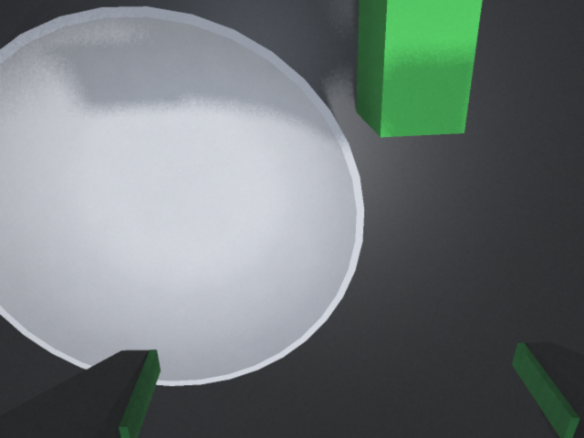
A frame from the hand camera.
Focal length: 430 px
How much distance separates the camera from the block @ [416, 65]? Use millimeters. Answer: 145 millimeters
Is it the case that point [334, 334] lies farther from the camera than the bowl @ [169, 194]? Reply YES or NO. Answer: YES
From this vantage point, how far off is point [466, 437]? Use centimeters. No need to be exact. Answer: 30 centimeters
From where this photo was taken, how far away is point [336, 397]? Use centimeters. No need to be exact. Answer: 27 centimeters
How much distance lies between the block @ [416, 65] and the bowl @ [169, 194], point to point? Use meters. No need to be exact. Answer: 0.12 meters
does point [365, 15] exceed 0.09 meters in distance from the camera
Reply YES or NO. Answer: YES
